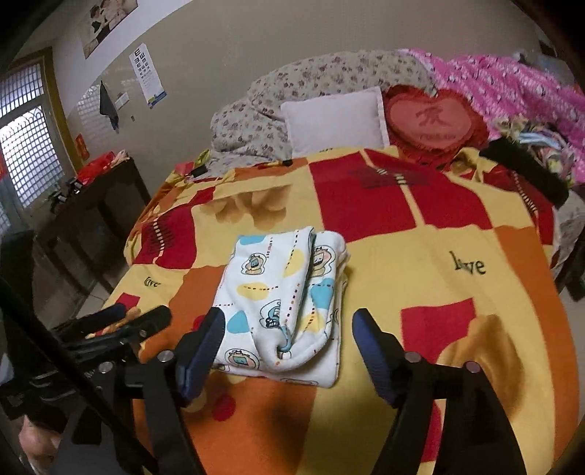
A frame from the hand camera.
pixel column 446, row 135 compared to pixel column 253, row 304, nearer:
pixel column 253, row 304
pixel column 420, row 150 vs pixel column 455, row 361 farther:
pixel column 420, row 150
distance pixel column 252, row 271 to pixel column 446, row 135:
785 millimetres
